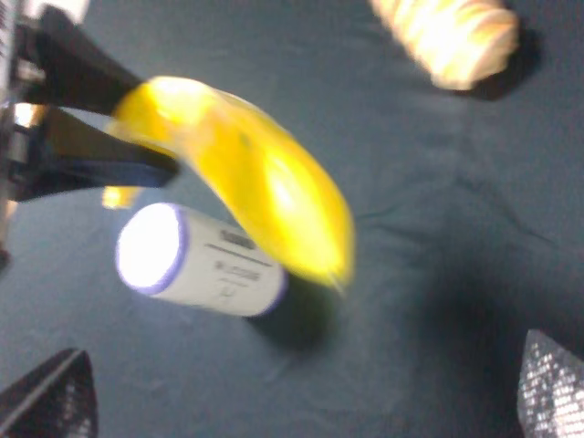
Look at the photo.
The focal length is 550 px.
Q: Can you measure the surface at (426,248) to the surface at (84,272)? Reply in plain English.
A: Taking depth into account, the surface at (426,248) and the surface at (84,272) are 41.9 cm apart.
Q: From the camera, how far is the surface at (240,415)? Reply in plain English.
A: From the look of it, the surface at (240,415) is 43.1 cm from the camera.
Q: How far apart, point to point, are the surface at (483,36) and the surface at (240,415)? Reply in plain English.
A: The Euclidean distance from the surface at (483,36) to the surface at (240,415) measures 32.8 cm.
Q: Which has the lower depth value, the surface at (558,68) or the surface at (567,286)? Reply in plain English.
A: Of the surface at (558,68) and the surface at (567,286), the one in front from the camera's view is the surface at (567,286).
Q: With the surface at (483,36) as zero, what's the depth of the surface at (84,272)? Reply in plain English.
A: The surface at (84,272) is more remote from the camera than the surface at (483,36) by 26.1 cm.
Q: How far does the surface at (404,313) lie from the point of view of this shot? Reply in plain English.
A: The surface at (404,313) has a depth from the camera of 37.2 cm.
